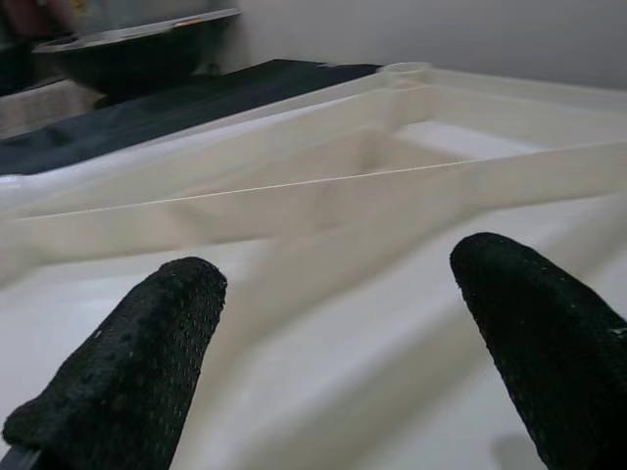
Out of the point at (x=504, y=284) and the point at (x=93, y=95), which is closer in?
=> the point at (x=504, y=284)
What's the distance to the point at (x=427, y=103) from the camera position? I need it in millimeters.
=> It's 387 millimetres away.
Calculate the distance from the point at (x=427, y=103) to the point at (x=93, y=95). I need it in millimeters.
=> Somewhere around 719 millimetres.
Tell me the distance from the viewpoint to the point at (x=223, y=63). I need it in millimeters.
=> Estimated at 875 millimetres.
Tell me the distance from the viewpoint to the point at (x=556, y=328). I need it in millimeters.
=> It's about 66 millimetres away.
